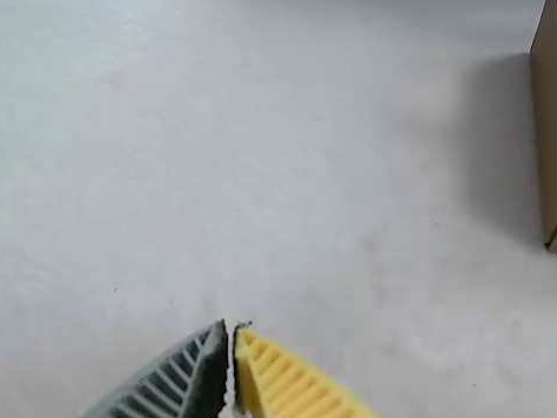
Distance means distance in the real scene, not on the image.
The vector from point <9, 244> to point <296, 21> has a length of 26.0 centimeters.
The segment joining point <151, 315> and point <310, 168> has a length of 12.5 centimeters.
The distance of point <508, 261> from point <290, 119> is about 15.7 centimeters.
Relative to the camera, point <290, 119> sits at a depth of 34.4 centimeters.
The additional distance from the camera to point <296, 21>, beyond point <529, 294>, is 16.7 centimeters.
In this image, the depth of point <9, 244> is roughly 29.8 centimeters.
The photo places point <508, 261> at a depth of 26.0 centimeters.
